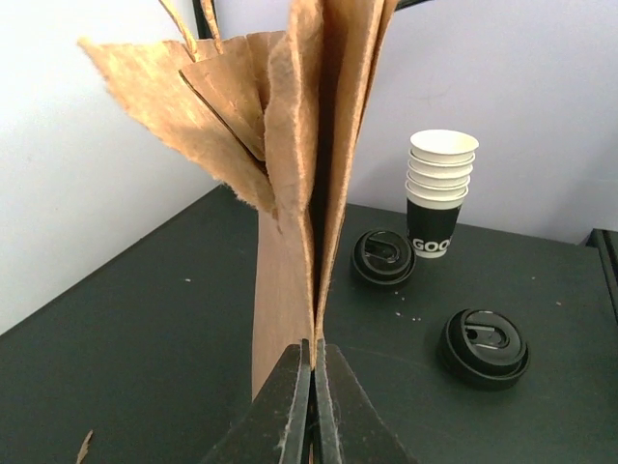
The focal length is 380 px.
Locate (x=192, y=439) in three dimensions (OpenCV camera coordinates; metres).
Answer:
(-0.114, 0.198, 0.363)

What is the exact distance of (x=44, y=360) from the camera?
45.3 cm

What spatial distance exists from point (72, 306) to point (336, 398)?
0.581 metres

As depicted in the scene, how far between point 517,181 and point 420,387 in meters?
0.430

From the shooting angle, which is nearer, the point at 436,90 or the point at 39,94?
the point at 39,94

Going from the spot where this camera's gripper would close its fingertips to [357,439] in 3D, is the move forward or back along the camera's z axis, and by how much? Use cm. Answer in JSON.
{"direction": "back", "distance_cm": 4.3}

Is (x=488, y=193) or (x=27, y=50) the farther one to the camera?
(x=488, y=193)

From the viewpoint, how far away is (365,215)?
2.320 feet

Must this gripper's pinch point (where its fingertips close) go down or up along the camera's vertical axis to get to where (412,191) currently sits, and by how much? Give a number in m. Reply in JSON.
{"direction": "up", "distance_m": 0.094}

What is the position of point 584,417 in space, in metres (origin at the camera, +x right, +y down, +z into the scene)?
(0.267, 0.178, 0.364)

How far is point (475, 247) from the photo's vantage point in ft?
1.981

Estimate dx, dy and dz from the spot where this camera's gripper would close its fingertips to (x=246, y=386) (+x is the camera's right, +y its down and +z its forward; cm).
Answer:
(-7.0, 13.2, 31.5)

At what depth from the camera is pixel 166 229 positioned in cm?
69.5

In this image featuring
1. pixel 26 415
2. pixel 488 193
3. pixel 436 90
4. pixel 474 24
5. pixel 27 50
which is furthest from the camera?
pixel 488 193

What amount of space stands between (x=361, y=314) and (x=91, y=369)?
332mm

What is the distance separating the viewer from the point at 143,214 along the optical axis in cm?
70.0

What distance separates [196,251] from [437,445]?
1.476ft

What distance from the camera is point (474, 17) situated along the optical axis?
555 millimetres

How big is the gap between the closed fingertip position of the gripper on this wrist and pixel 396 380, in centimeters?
34.9

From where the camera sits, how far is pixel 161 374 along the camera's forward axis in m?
0.428

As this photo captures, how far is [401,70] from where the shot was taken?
638mm

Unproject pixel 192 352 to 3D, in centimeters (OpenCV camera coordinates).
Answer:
(-14.1, 14.2, 45.4)

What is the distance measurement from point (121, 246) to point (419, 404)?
550 millimetres

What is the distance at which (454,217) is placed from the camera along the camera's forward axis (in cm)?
55.3

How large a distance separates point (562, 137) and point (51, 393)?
77.7 centimetres

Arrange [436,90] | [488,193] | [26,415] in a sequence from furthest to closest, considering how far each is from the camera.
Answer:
1. [488,193]
2. [436,90]
3. [26,415]

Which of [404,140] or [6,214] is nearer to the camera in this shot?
[6,214]
